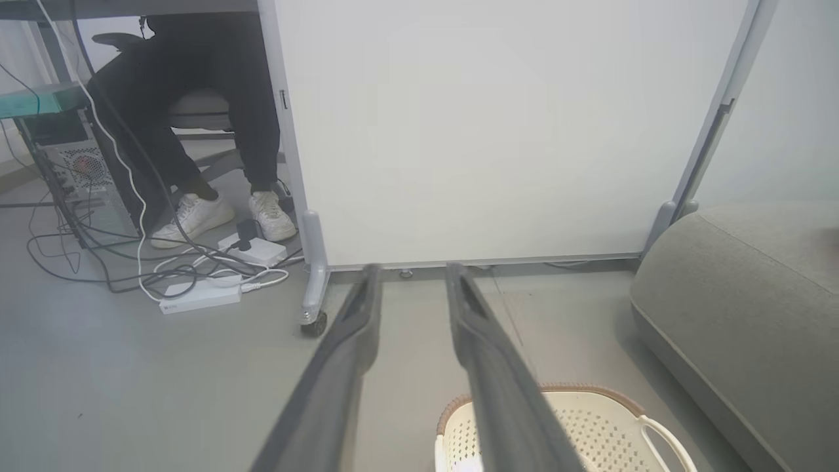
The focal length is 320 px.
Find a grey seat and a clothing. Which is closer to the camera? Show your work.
Grey seat: at (735, 286), depth ≈ 47.8 cm
Clothing: at (202, 53), depth ≈ 99.4 cm
Compare the depths: 47.8 < 99.4
Closer to the camera: grey seat
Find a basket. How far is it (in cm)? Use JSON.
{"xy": [604, 421], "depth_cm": 48.1}
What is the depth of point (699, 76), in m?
0.70
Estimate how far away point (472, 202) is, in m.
0.82
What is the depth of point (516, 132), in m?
0.73
